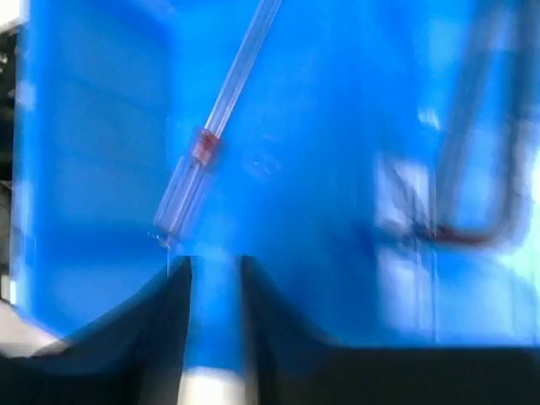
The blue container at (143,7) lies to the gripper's left.
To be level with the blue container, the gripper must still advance 19.8 cm.
